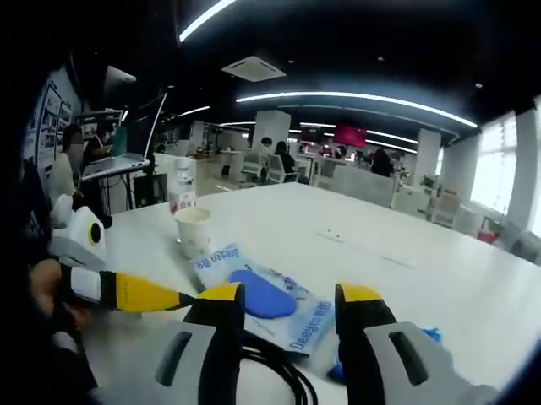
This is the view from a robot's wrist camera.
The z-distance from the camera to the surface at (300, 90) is 3.65 m.
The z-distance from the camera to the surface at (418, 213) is 2.44 m.
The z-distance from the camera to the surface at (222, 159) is 4.62 m.
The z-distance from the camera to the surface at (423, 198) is 2.38 m.
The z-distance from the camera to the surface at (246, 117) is 4.48 m.
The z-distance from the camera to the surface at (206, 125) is 4.43 m.
